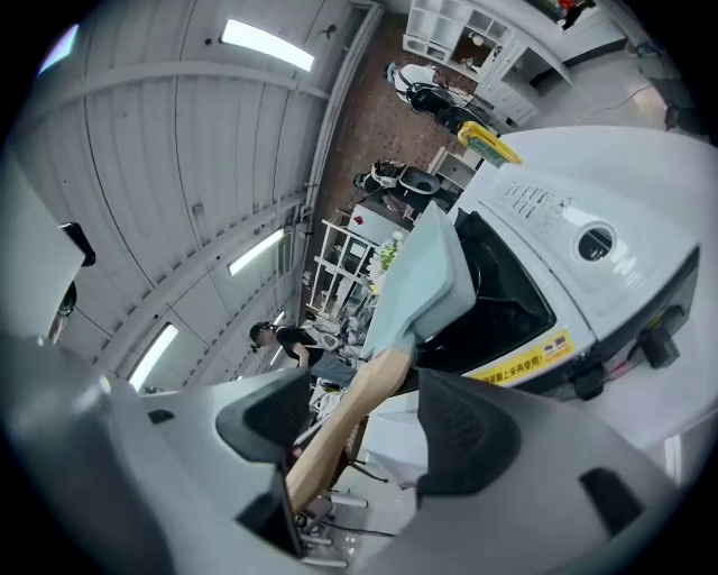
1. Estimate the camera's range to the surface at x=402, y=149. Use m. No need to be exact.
2.30
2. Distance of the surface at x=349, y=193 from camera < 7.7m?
Yes.
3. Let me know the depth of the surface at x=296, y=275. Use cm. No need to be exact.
466
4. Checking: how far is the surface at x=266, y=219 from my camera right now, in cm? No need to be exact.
249
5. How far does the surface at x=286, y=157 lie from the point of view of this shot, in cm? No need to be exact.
231
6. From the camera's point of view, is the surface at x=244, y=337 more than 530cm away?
No.
